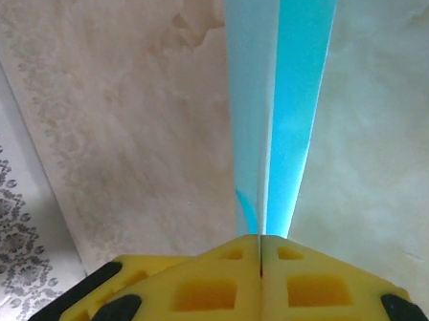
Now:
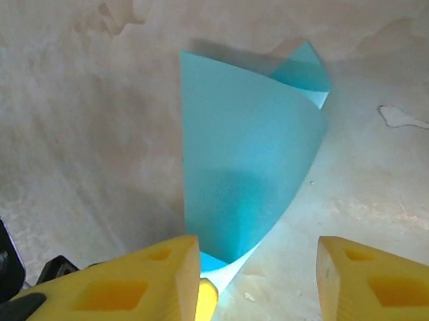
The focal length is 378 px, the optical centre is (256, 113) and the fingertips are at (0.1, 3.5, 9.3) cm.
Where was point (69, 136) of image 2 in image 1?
[159, 169]
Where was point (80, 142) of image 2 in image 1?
[172, 174]
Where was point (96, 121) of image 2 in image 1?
[187, 149]
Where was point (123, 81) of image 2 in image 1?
[211, 96]
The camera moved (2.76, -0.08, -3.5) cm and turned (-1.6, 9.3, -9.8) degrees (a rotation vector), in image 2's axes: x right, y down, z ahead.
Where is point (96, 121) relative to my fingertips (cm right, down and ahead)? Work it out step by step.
In image 1: (187, 149)
Lens distortion: small
With the camera's turn undone = (187, 149) rotated by (1.6, -9.3, 9.8) degrees = (117, 122)
Shift in x = 117 - 96 = 21 px
Pixels from centre = 117 - 256 = -139 px
Depth = (focal length · move right - pixels from centre · move ahead) / shift = (378 · 2.76 - (-139) · (-3.5)) / 21 = (1043.28 - 486.5) / 21 = 556.78 / 21 = 26.5 cm
Right of the camera = (x - centre x) · depth / focal length = (96 - 256) · 26.5 / 378 = -11.2 cm
Down from the camera = (y - centre y) · depth / focal length = (121 - 113) · 26.5 / 378 = 0.6 cm
From the fingertips = (right, down, depth) - fingertips = (-11.2, 0.6, 26.5) - (0.1, 3.5, 9.3) = (-11.3, -2.9, 17.2) cm
Is that point where the fingertips would close? no
